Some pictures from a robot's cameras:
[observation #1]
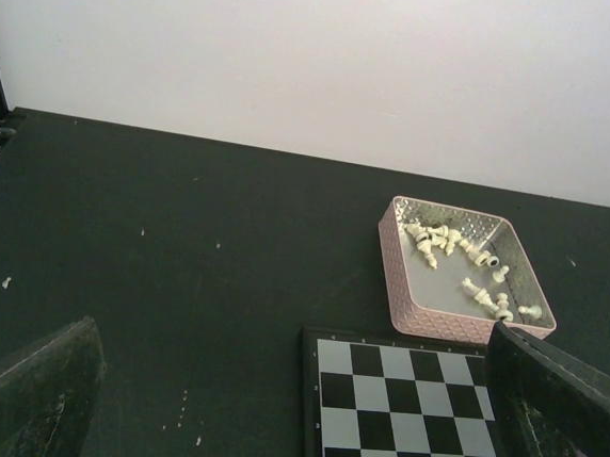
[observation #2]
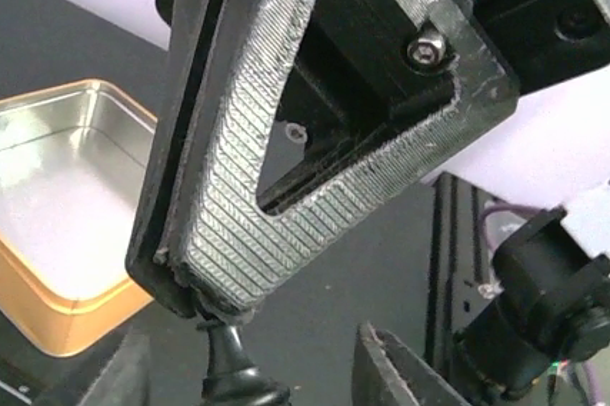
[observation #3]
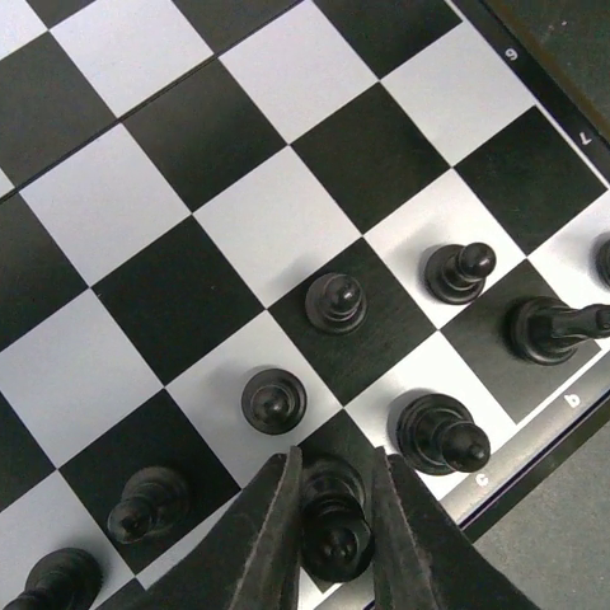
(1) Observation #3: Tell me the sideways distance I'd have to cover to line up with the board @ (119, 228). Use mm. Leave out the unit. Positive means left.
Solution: +57
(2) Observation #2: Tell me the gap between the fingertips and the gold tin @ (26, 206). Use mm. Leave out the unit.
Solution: 371
